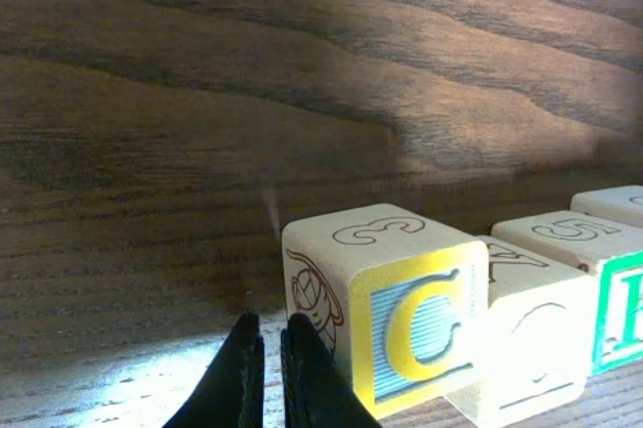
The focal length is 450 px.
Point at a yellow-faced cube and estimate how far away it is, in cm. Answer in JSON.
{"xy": [384, 270], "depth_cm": 7.6}
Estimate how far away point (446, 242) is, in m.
0.08
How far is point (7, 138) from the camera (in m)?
0.08
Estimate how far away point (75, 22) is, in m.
0.08
